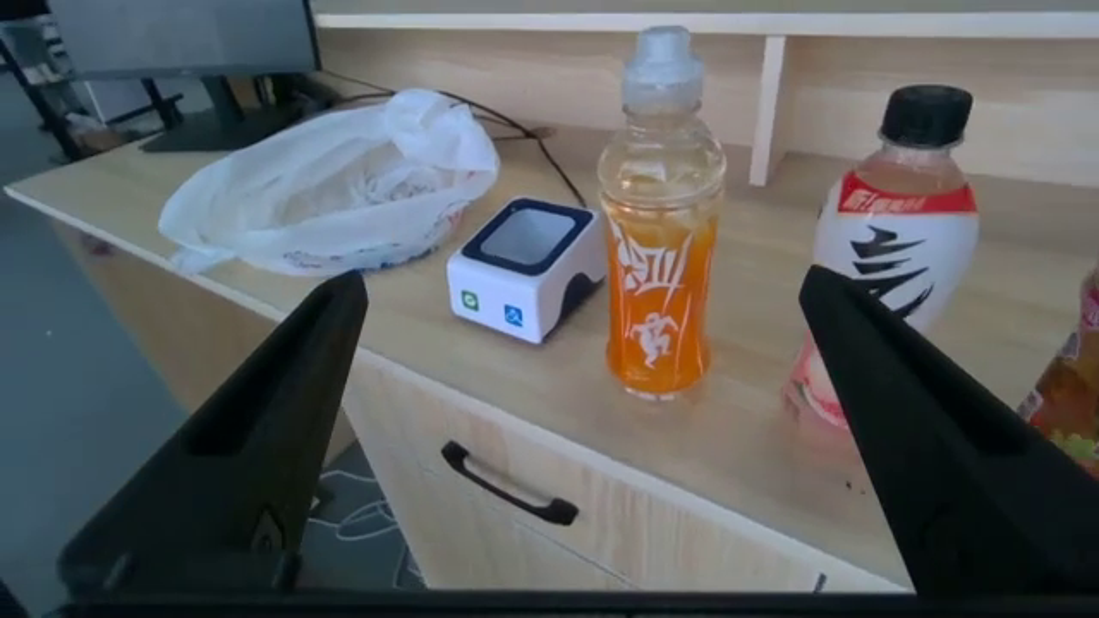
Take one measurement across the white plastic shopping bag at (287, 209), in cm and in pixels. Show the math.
Real size ≈ 33.0 cm
Edge pixels: (175, 243), (494, 149)
Size in the image = sqrt((494 - 175)^2 + (243 - 149)^2) = 333 px
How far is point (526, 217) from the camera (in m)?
0.482
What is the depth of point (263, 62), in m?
0.865
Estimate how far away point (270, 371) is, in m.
0.090
